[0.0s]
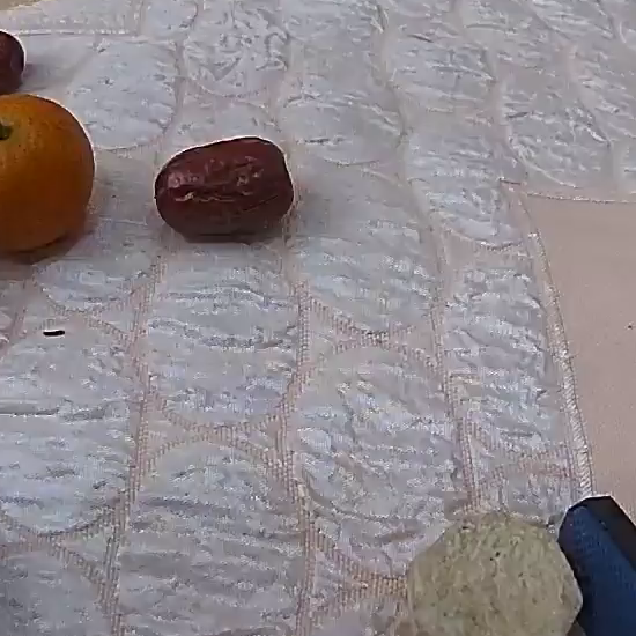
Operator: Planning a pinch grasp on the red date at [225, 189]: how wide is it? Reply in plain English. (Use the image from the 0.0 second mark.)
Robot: 2.8 cm or so.
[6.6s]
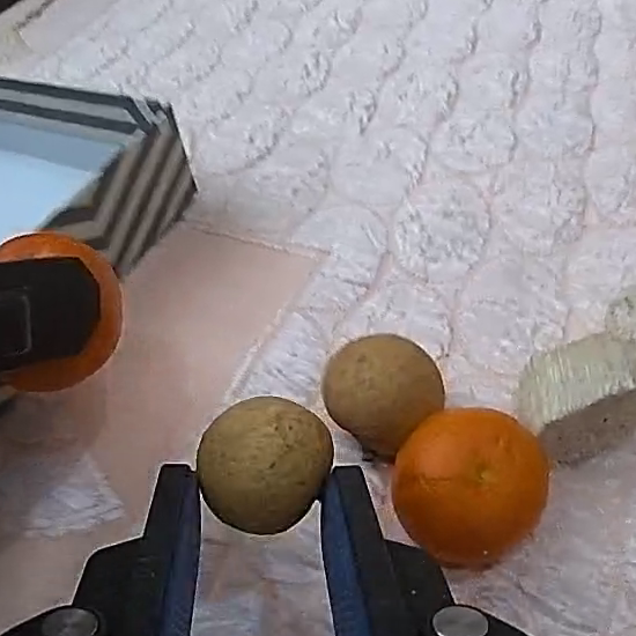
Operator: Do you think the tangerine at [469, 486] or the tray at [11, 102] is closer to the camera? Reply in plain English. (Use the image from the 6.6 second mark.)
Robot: I'd say the tangerine.
